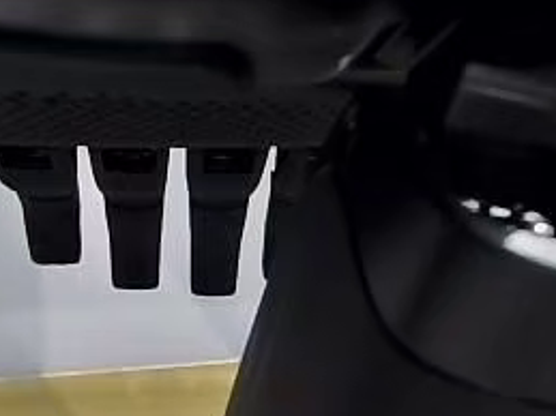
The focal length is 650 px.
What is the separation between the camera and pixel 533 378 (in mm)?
57

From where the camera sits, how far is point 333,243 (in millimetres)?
63

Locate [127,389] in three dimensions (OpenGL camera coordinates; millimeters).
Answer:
(-59, -71, -246)

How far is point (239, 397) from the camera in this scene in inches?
3.02

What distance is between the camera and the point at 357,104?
0.07 metres

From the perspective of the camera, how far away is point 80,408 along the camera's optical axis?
237 millimetres

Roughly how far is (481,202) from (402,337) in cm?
1.4

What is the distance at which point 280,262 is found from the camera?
0.07 m

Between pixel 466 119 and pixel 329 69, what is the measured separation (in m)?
0.01

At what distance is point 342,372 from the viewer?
0.205 feet

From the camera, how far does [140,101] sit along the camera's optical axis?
0.255ft

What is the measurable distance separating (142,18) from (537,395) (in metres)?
0.05

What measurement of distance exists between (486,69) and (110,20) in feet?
0.10

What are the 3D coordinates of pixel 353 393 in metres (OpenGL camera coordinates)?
(0.007, -0.018, -0.062)

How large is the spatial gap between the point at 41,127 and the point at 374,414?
55 mm

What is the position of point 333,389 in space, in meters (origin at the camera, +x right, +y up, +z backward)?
(0.005, -0.018, -0.063)

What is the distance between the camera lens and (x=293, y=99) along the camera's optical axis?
72 millimetres
